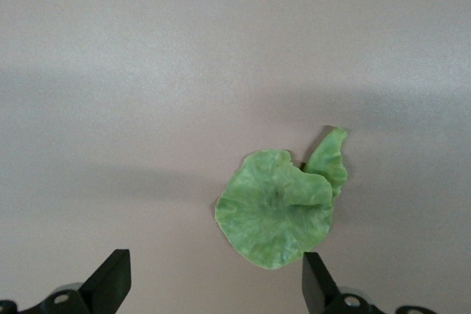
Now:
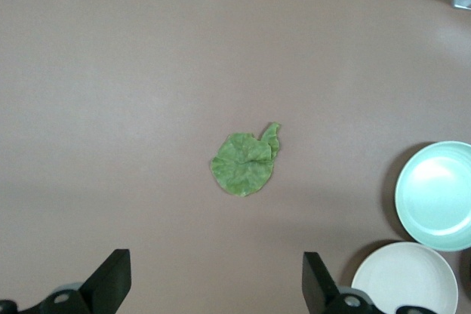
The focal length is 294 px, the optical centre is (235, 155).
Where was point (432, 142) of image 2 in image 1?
out of view
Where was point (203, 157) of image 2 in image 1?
[200, 198]
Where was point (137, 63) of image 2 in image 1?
[54, 23]
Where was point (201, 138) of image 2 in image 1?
[194, 164]
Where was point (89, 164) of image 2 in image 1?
[10, 216]
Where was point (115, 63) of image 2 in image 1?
[13, 28]
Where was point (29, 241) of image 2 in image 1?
out of view
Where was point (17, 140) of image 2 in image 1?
out of view
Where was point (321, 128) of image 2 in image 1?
[435, 133]
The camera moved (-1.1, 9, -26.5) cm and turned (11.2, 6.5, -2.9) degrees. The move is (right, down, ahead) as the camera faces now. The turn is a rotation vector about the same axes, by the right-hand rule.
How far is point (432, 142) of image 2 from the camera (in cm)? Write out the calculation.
Same point in image 1: out of view, so can't triangulate
Depth ≈ 54.7 cm
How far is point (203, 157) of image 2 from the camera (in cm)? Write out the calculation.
Same point in image 1: (200, 198)
Lens distortion: small
Corrected for the turn = (200, 198) rotated by (-11.2, -6.5, 2.9) degrees = (159, 258)
Disparity in y = 258 - 157 = 101 px
Pixels from centre = 258 - 155 = 103 px
Depth = (focal length × move down - pixels from centre × move ahead) / disparity = (294 × 9 - 103 × (-26.5)) / 101 = (2646 - (-2729.5)) / 101 = 5375.5 / 101 = 53.2 cm
